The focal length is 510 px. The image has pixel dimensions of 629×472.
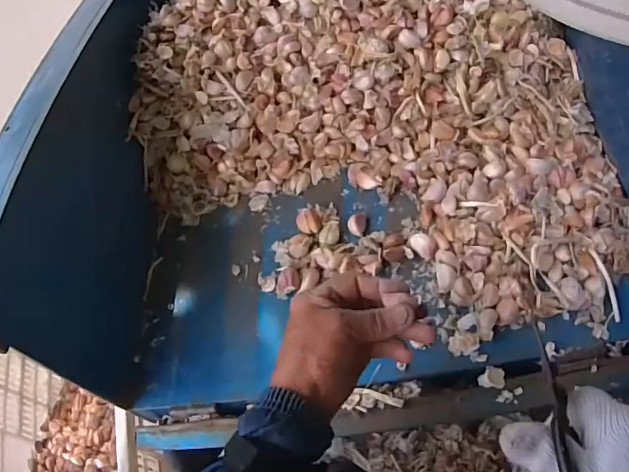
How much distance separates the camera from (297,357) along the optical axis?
1.131 ft

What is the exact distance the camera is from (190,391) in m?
0.55

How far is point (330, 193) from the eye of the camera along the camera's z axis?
0.64 metres

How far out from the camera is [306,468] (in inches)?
12.95

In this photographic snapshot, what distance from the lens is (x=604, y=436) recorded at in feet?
0.78

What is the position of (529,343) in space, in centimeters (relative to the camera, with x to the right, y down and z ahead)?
(20.8, 10.2, 45.3)

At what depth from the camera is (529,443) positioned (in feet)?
0.79

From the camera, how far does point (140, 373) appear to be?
0.59 metres

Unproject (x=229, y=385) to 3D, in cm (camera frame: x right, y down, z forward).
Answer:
(-9.5, 16.1, 53.0)

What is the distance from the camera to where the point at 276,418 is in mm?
318

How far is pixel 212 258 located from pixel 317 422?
352 mm

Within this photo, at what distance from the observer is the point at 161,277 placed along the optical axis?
66.4 cm

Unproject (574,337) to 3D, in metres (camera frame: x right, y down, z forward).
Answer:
(0.249, 0.093, 0.433)

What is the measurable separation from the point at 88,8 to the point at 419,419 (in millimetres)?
777

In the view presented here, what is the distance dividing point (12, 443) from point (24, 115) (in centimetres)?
62.1
